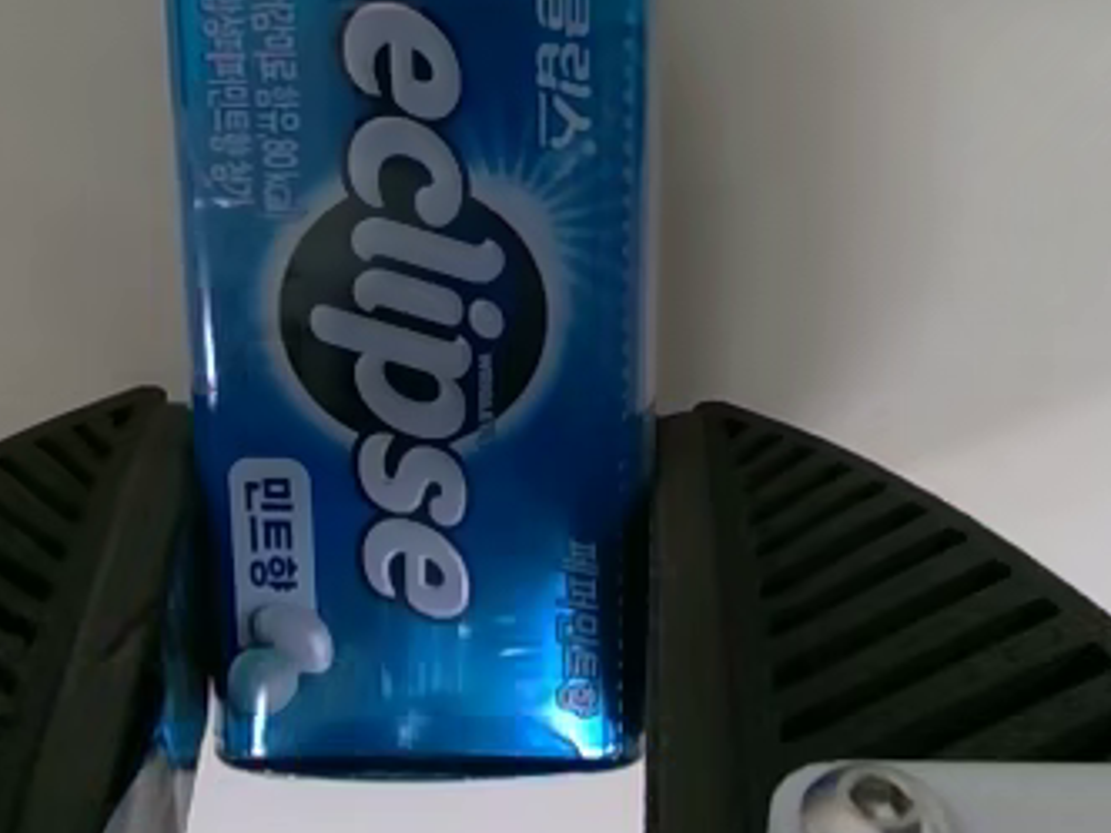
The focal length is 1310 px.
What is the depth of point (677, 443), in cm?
11.4
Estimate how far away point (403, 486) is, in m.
0.108
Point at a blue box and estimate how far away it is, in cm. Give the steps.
Location: (406, 31)
Edges: (192, 314), (647, 314)
Size in pixels = 647 − 192 = 455 px
Physical size ≈ 3.7 cm
Depth = focal length × physical size / size in pixels = 1310 × 3.7 / 455 = 10.7 cm
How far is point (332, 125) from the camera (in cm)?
10.2
